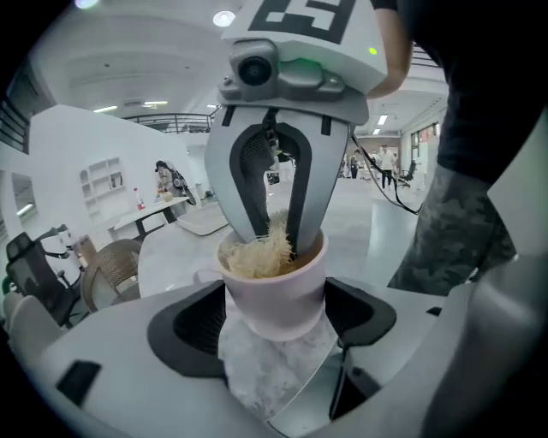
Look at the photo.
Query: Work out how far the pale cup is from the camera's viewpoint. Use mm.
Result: 56
